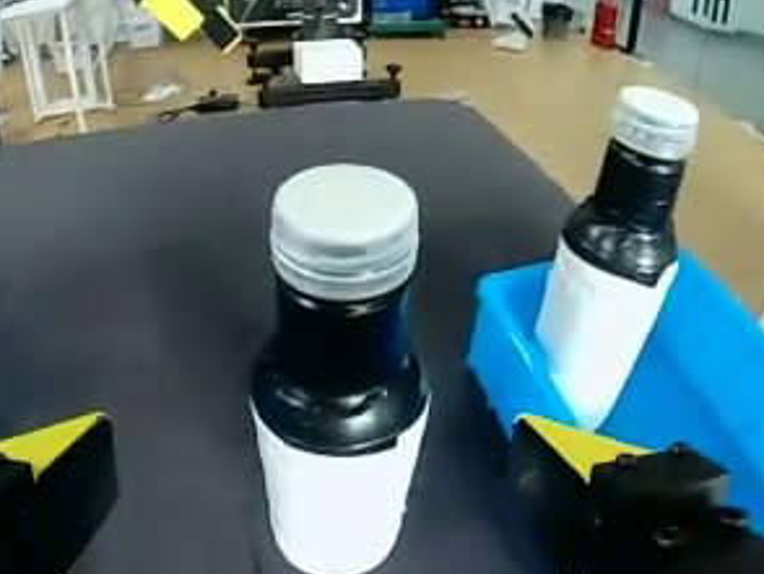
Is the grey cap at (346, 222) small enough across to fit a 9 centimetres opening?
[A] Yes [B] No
A
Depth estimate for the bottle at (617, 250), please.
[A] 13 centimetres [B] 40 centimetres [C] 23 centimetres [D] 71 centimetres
C
